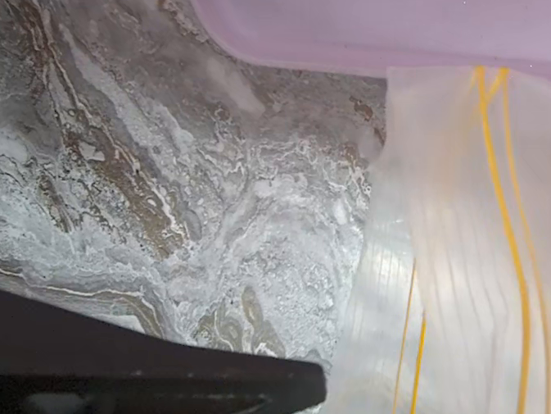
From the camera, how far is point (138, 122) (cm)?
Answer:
Approximately 30.5 centimetres
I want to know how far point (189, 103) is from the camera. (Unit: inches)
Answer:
Approximately 11.2 inches
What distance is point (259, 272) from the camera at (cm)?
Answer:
Approximately 28.7 centimetres
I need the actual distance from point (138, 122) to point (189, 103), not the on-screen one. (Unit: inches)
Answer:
Approximately 1.3 inches
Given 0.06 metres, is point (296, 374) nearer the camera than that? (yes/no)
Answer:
No
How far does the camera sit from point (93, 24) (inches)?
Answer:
Approximately 12.0 inches
